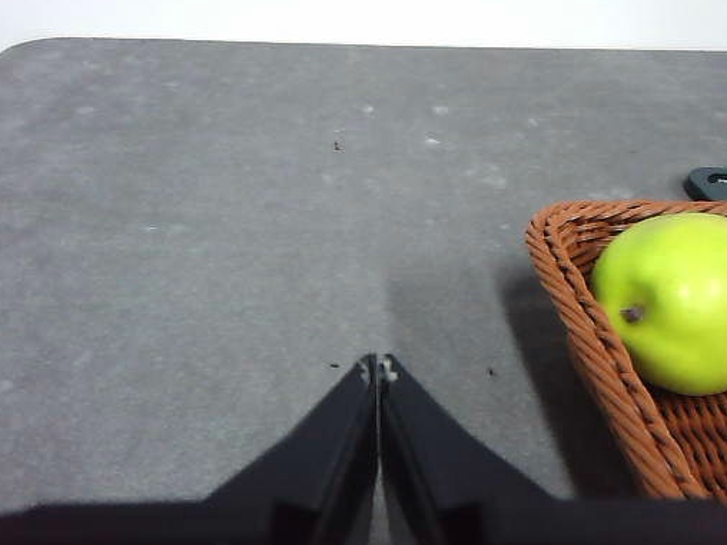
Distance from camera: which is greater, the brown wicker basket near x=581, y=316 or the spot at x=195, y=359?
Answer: The spot at x=195, y=359 is the farther one.
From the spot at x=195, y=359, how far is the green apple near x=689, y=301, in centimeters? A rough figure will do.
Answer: Looks like 21 cm.
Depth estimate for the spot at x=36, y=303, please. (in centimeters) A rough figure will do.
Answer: Depth: 34 cm.
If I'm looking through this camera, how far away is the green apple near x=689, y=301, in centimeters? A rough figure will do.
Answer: Looks like 24 cm.
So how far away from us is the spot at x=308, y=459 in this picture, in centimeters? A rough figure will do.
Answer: Somewhere near 9 cm.
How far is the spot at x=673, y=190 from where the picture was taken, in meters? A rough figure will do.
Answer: Roughly 0.47 m.
